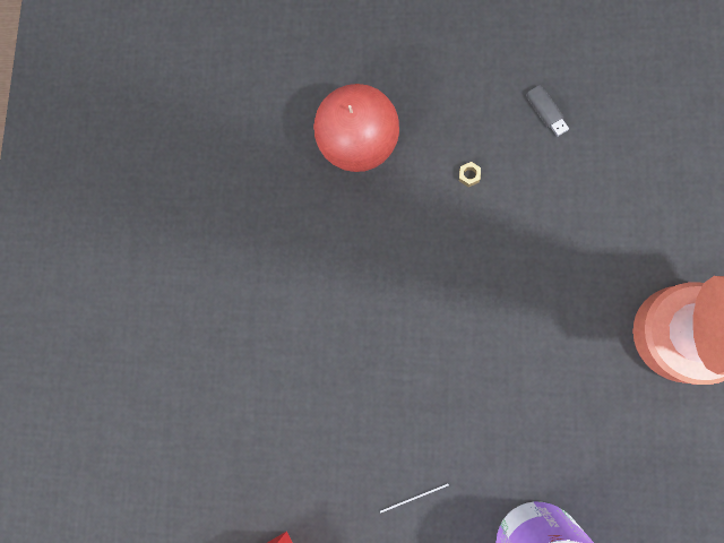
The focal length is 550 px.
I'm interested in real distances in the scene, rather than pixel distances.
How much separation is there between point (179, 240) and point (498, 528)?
0.405 meters

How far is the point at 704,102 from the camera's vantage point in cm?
51.7

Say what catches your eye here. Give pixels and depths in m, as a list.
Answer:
- nut (473,169): 0.528 m
- USB stick (546,110): 0.523 m

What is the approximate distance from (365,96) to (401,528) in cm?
38.4

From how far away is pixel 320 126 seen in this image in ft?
1.617

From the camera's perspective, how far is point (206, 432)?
1.729 feet

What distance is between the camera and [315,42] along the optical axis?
0.573 m

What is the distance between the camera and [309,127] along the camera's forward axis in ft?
1.837

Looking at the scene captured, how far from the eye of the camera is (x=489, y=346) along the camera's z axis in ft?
1.666

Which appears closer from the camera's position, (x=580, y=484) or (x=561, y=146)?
(x=580, y=484)

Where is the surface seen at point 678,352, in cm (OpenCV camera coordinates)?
(26.0, 6.7, 45.6)

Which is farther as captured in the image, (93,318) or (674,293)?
(93,318)

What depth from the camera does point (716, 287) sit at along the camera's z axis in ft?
1.198

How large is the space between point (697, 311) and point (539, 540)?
19.7 cm

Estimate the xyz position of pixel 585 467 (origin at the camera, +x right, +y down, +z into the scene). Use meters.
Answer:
(0.195, 0.171, 0.483)

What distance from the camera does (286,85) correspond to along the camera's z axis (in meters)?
0.570

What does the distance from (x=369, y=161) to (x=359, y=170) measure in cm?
1.8

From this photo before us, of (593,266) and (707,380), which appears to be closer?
(707,380)
